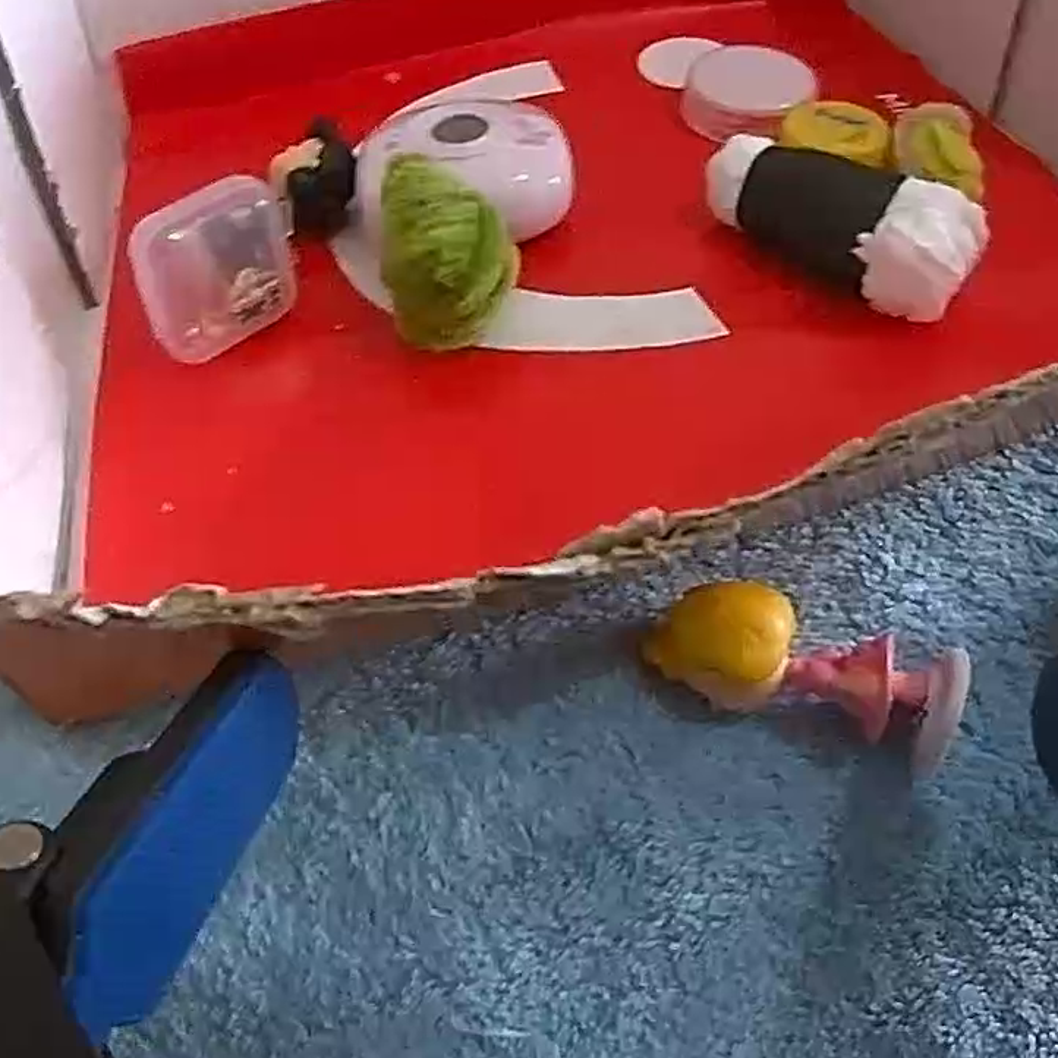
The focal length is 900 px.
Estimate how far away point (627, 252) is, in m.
0.208
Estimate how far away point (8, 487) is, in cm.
12.4
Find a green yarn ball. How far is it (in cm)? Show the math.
Location: (446, 258)
Endpoints: (449, 173), (449, 350)
Apparent size = 350 − 173 = 177 px
Physical size ≈ 3.5 cm
Depth = focal length × physical size / apparent size = 900 × 3.5 / 177 = 17.8 cm
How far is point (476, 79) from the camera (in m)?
0.264
